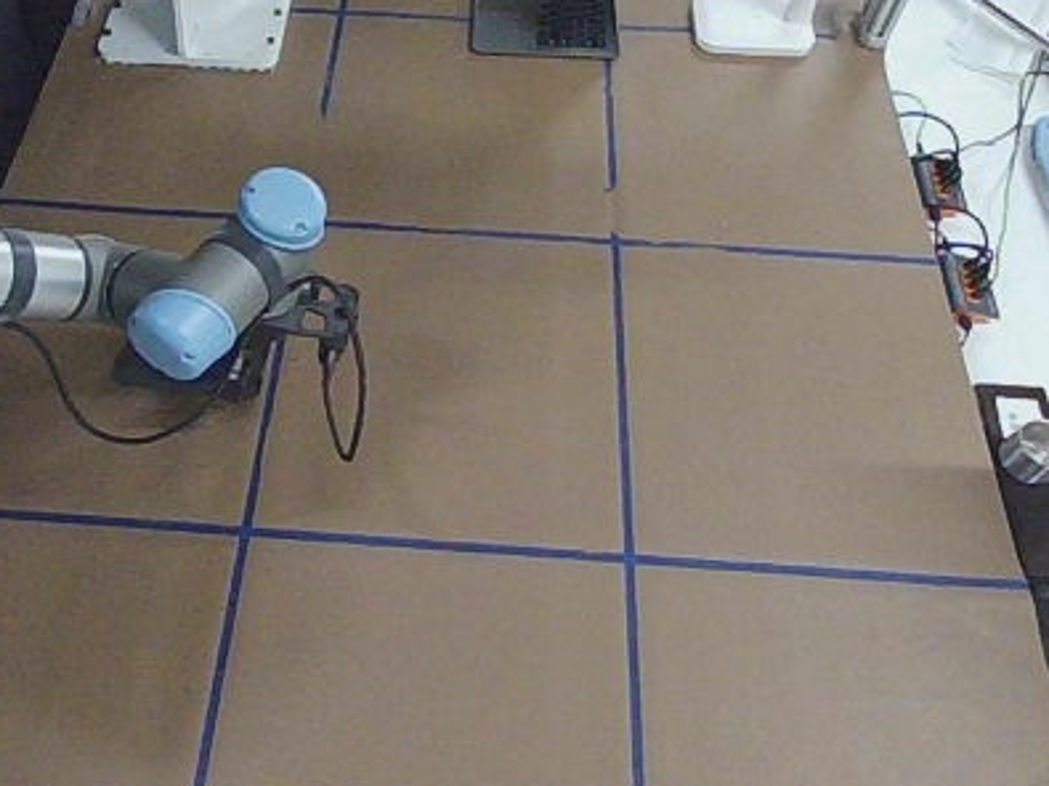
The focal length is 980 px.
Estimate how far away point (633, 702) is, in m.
0.93
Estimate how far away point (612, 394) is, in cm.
111.6
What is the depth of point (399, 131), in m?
1.35
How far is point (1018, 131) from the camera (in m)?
1.48
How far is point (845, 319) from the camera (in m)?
1.18
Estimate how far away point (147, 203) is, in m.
1.27
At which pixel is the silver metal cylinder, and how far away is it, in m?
(1039, 452), 1.080 m
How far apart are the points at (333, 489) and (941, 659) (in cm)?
62.3
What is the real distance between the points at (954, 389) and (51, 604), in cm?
100.7
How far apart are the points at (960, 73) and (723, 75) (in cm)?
45.5
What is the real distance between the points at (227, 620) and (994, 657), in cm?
75.0
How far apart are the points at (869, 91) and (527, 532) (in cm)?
82.8
